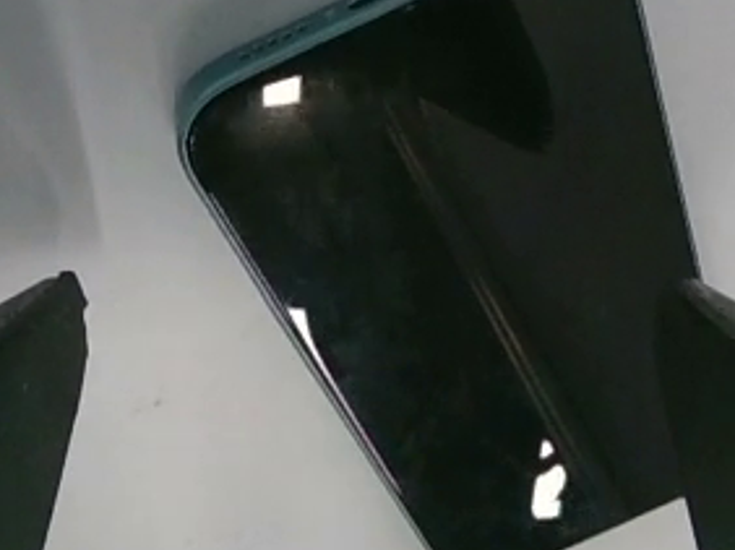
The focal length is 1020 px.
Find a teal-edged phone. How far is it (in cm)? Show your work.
Pixel: (431, 165)
Edge pixels: (293, 343), (676, 172)
Size in pixels = √((676 - 293)² + (343 - 172)²) = 419 px
True size ≈ 7.2 cm
Distance from the camera = focal length · true size / size in pixels = 1020 · 7.2 / 419 = 17.5 cm
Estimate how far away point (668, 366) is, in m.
0.142
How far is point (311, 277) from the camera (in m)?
0.168
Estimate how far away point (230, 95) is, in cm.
14.5
